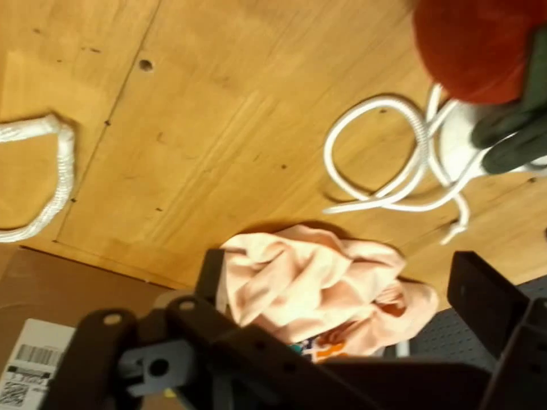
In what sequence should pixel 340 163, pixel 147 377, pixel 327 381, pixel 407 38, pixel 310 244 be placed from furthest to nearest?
pixel 310 244 > pixel 340 163 > pixel 407 38 > pixel 147 377 > pixel 327 381

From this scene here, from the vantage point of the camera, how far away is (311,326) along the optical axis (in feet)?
1.490

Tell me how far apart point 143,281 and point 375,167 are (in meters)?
0.352

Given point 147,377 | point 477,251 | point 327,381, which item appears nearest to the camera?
point 327,381

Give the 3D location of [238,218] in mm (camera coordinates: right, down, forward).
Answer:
(-35, 14, 419)

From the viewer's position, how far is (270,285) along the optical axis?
43.1 cm

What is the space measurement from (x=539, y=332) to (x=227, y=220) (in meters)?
0.341

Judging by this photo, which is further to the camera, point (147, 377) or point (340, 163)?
point (340, 163)

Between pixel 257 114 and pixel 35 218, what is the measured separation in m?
0.291

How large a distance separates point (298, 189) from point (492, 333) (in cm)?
25.1

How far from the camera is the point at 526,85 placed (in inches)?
7.25

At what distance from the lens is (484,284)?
0.137m

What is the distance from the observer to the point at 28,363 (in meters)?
0.437

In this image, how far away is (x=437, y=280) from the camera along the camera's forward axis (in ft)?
1.574

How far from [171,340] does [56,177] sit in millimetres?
339

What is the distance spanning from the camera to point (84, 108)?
1.043 feet

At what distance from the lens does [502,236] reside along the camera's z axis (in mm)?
403

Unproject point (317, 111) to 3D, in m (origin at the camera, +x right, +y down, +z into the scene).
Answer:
(0.031, -0.068, 0.302)

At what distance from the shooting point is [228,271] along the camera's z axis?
0.451 m

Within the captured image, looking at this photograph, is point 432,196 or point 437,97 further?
point 432,196

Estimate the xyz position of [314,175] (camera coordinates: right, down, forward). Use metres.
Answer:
(0.035, -0.026, 0.357)

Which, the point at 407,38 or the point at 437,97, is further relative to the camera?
the point at 437,97

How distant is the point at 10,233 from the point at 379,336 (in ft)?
1.477
